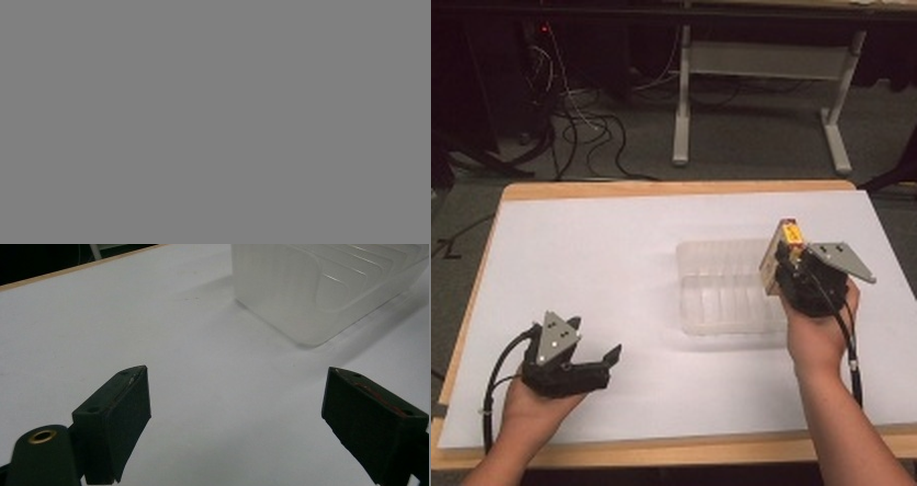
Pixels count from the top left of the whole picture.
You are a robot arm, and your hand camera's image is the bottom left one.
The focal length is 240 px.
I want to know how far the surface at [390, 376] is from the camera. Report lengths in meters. Approximately 0.215 m.
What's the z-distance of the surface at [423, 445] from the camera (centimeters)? I'd estimate 6.3 cm.
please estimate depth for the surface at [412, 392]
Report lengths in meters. The depth is 0.202 m.
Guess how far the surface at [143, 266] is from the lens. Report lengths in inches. Roughly 14.4 in from the viewpoint.
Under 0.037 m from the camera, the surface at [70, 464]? no
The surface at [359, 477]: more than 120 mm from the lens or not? yes
